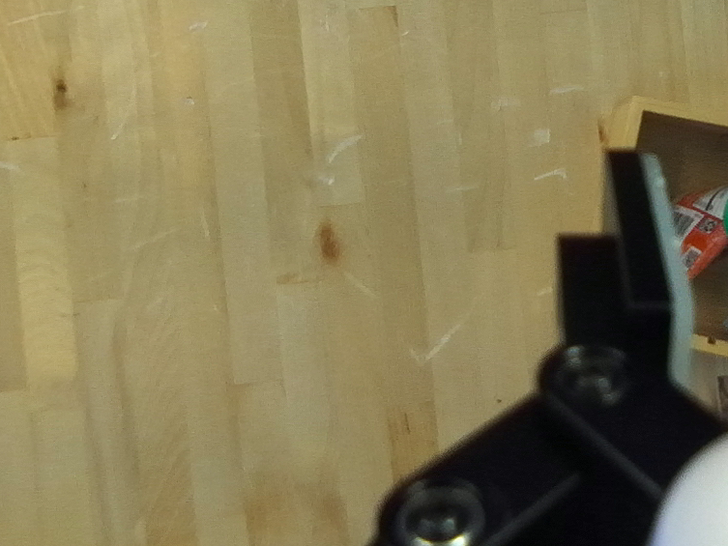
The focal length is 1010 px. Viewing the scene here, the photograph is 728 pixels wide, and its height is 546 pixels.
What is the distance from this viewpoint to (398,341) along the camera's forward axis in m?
0.604

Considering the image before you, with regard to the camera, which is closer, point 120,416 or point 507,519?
point 507,519

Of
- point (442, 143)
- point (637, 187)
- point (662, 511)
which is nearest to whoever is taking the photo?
point (662, 511)

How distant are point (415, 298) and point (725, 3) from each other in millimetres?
256

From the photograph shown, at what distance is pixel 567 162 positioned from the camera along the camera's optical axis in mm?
587

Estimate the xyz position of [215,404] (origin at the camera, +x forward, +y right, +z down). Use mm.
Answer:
(615, -82, 74)

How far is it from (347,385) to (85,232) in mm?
173

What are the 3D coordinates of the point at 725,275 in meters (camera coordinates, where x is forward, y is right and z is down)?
(0.584, 0.215, 0.003)

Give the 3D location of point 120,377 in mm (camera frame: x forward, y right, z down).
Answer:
(618, -135, 58)

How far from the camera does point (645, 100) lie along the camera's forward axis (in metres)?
0.536

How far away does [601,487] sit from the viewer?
11.0 cm

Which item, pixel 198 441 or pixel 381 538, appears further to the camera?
pixel 198 441

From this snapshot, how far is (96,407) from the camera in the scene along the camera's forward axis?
24.42 inches

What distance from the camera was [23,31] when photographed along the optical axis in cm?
60.6

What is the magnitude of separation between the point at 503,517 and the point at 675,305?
0.113 ft

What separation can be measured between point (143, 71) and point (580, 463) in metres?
0.532

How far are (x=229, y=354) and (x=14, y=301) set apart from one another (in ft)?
0.406

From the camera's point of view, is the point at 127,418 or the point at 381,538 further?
the point at 127,418

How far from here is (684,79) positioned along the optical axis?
0.577 m

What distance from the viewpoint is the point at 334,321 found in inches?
23.84

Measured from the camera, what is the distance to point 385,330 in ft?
1.981

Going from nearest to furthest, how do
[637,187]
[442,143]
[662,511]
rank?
[662,511], [637,187], [442,143]

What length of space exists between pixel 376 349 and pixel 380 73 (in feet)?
0.528
